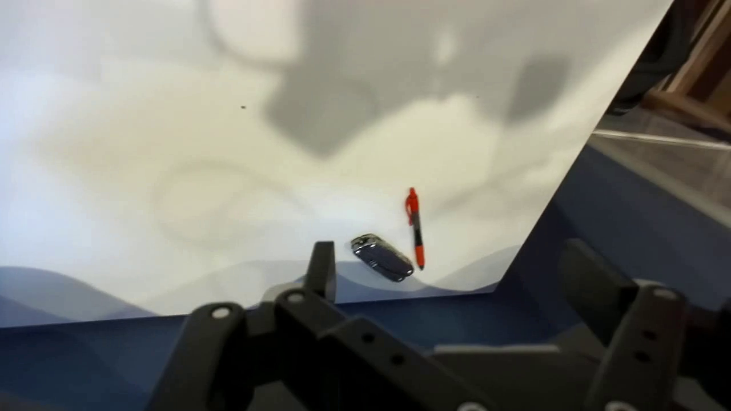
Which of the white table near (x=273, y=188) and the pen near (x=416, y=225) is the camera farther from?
pen
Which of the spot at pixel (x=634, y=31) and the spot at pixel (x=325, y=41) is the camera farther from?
spot at pixel (x=634, y=31)
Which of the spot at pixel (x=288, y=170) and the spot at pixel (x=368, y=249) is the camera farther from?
spot at pixel (x=368, y=249)
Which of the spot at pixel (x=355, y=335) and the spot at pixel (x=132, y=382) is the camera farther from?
spot at pixel (x=132, y=382)
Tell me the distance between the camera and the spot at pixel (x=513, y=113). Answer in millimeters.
421
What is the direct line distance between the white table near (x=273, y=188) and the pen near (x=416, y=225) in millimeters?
170
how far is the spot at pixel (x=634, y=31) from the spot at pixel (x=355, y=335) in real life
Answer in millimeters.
438
